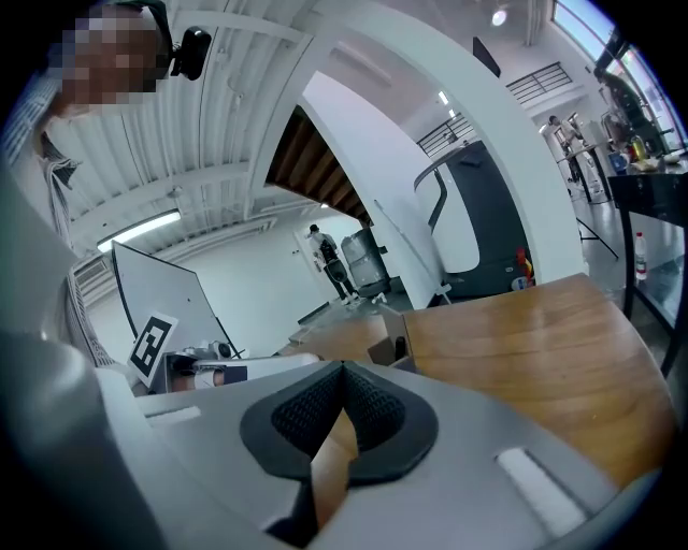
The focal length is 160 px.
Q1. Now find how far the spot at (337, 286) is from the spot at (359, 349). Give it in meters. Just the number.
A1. 2.606

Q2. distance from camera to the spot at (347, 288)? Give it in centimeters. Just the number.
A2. 305.0

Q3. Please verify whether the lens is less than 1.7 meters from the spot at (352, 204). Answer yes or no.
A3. no

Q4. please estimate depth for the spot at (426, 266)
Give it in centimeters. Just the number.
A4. 105.0

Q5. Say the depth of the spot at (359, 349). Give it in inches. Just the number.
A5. 18.5

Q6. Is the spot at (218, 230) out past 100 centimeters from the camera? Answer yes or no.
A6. yes

